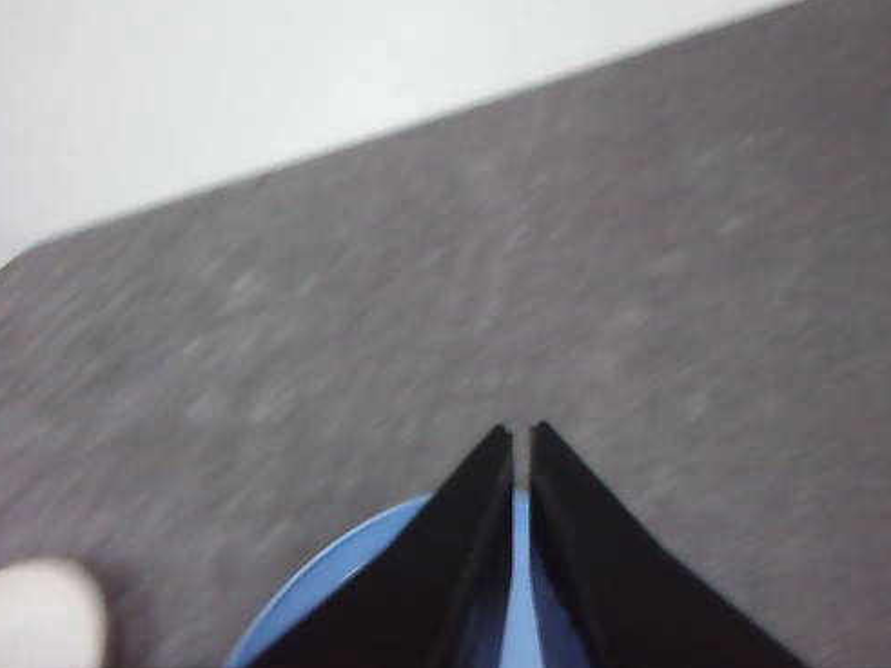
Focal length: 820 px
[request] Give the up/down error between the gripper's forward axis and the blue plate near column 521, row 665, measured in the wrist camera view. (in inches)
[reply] down by 7.9 inches
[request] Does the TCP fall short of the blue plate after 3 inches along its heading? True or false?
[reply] true
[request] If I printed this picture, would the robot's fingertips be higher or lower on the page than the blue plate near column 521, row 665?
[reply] higher
